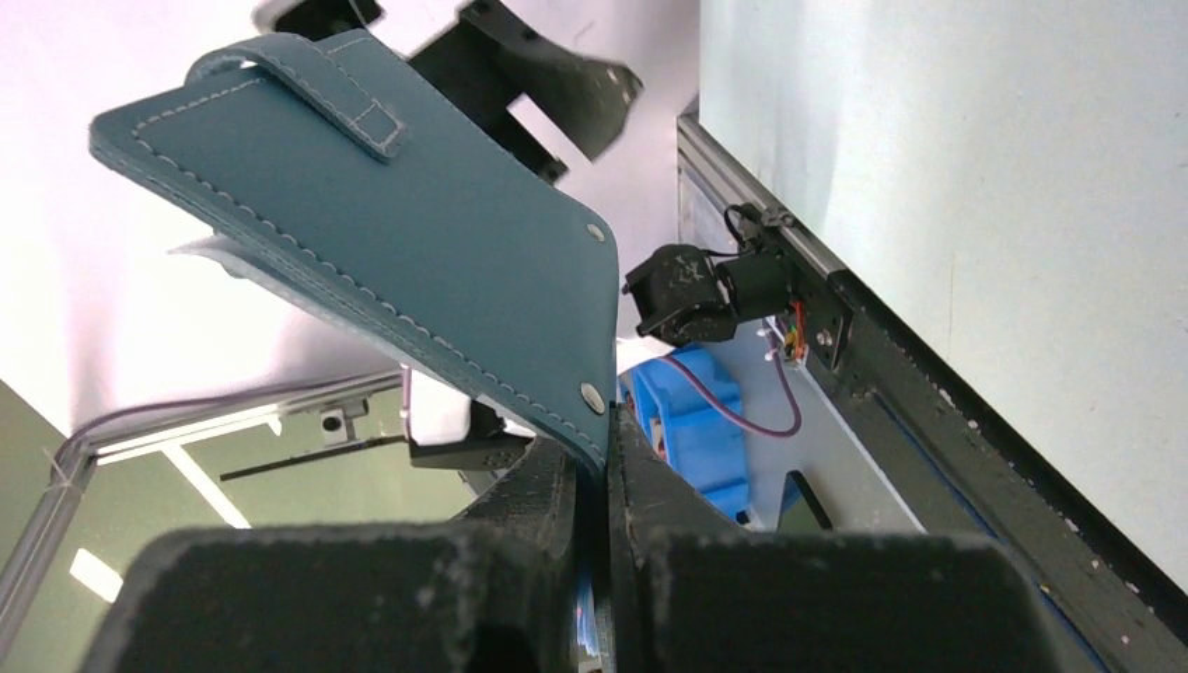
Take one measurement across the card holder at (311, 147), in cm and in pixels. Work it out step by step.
Real span: about 9.3 cm
Opposite edges: (194, 67), (613, 381)
Span in the image = sqrt((613 - 194)^2 + (381 - 67)^2) = 524 px
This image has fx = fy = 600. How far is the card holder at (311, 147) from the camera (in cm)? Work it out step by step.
Depth = focal length * real span / span in the image = 600 * 9.3 / 524 = 10.6 cm
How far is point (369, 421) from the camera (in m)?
0.955
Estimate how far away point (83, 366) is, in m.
0.805
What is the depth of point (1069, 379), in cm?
30.9
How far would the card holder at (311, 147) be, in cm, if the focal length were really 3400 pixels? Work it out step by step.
Depth = focal length * real span / span in the image = 3400 * 9.3 / 524 = 60.3 cm
